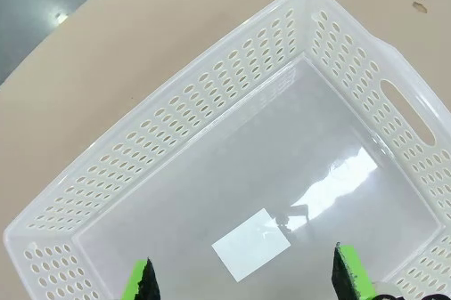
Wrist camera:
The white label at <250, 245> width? 0.051 metres wide.
